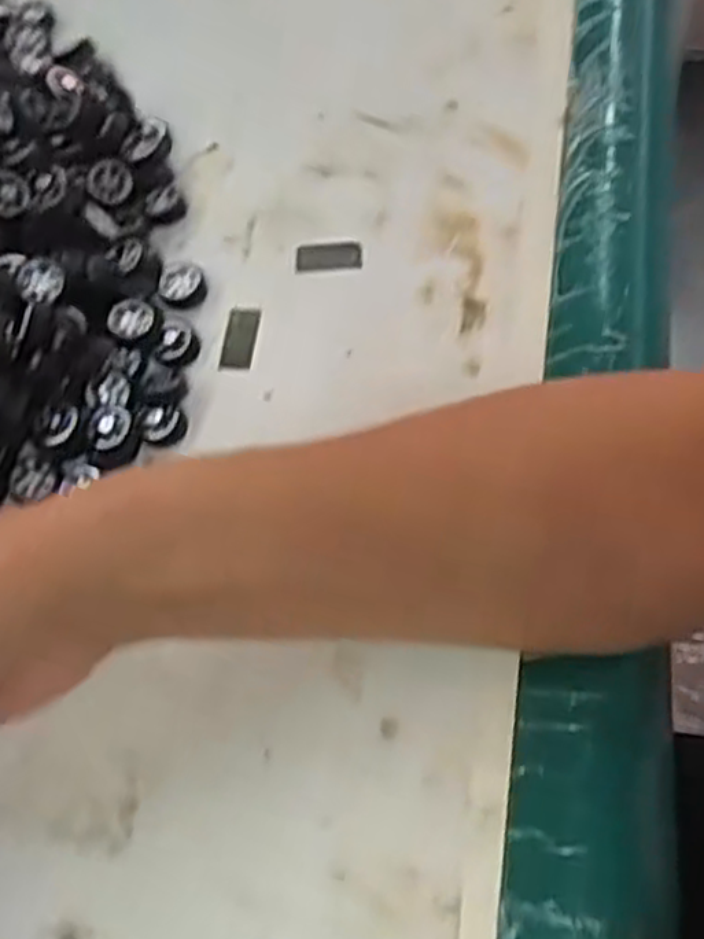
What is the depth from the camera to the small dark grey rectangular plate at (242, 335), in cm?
39.2
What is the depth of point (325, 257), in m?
0.40
